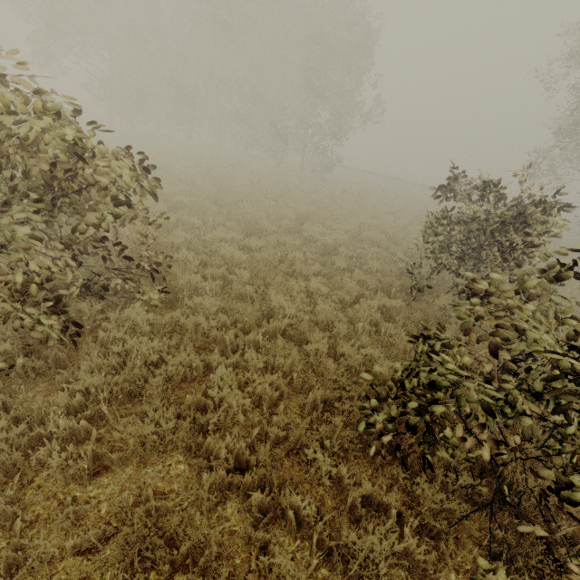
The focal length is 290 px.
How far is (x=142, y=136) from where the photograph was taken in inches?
987

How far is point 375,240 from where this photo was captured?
11.4 metres

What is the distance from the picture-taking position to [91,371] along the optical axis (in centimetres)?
386

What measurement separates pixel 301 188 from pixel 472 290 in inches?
676

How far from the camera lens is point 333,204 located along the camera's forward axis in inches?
614

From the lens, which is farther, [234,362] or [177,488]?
[234,362]

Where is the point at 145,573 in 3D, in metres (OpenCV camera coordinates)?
(-1.25, 2.45, 2.51)

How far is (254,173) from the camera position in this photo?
18.7 m

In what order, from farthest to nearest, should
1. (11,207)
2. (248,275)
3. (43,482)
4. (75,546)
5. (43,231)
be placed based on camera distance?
(248,275) → (43,231) → (11,207) → (43,482) → (75,546)

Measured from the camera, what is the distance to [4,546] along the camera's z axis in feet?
8.14

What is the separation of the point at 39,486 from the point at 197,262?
468 centimetres

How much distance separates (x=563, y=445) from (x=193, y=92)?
27.7m

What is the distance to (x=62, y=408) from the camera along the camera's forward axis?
10.9 ft

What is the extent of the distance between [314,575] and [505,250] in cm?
621

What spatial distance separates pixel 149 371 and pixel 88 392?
29.5 inches

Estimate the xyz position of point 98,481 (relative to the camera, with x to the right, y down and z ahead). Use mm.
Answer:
(-1997, 1997, 3021)

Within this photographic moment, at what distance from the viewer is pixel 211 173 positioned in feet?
51.6

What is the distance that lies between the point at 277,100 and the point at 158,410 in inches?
1048

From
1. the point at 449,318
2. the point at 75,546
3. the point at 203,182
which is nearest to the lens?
the point at 75,546

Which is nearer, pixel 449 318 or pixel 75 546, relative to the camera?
pixel 75 546

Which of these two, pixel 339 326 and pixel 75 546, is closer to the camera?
pixel 75 546

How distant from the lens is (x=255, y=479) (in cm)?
311

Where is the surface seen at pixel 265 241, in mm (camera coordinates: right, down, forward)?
(-803, -1621, 9695)
